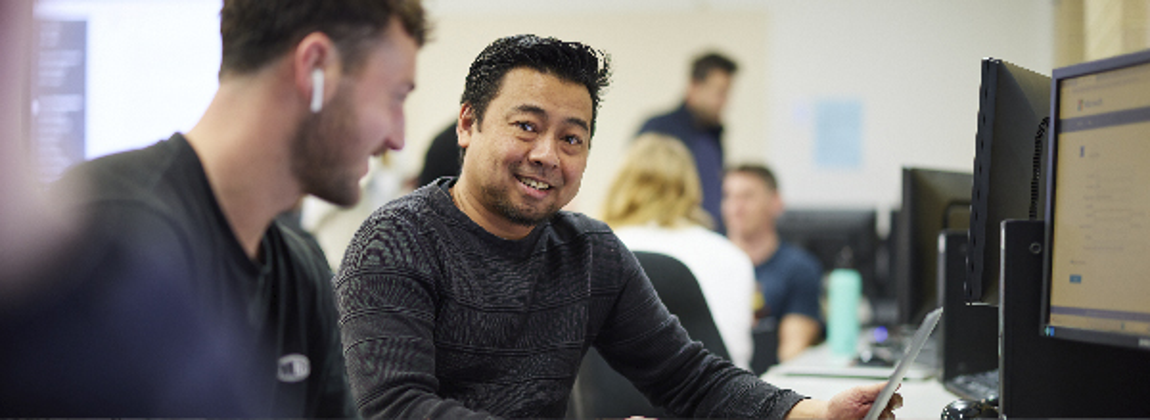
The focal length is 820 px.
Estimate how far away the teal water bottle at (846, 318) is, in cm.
212.5
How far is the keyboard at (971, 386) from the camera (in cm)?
139.2
